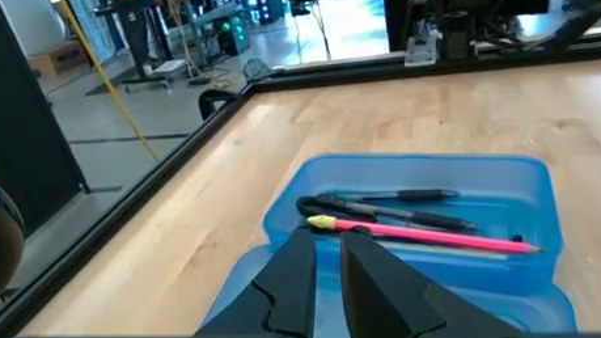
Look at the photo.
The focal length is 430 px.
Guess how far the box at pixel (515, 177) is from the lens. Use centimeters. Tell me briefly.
In this image, the depth of the box at pixel (515, 177) is roughly 37.8 centimetres.
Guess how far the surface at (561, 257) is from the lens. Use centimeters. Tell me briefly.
In this image, the depth of the surface at (561, 257) is roughly 32.0 centimetres.
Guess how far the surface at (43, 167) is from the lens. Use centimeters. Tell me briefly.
In this image, the depth of the surface at (43, 167) is roughly 225.4 centimetres.
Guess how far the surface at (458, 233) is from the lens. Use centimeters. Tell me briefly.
In this image, the depth of the surface at (458, 233) is roughly 35.4 centimetres.
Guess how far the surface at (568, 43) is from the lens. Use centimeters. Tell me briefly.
In this image, the depth of the surface at (568, 43) is roughly 67.0 centimetres.
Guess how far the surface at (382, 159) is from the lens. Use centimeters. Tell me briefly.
In this image, the depth of the surface at (382, 159) is roughly 42.9 centimetres.
